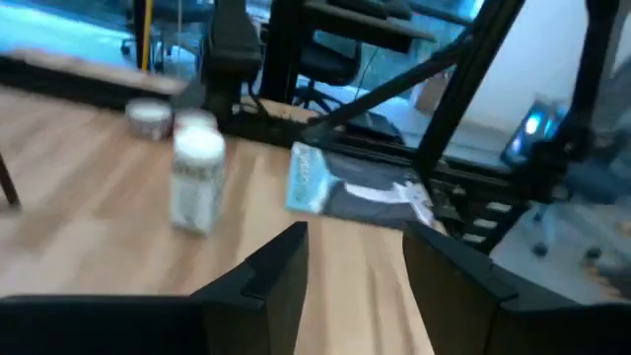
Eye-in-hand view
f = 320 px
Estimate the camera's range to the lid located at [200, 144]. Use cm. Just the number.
29.7
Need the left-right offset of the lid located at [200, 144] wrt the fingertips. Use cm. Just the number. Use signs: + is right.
-12.1
